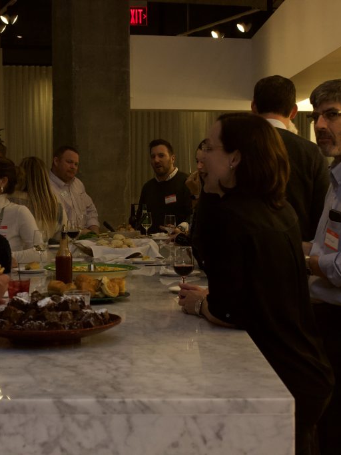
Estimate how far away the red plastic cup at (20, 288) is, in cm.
256.4
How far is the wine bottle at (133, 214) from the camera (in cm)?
659.0
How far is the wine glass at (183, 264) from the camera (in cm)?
260.7
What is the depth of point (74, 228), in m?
4.031
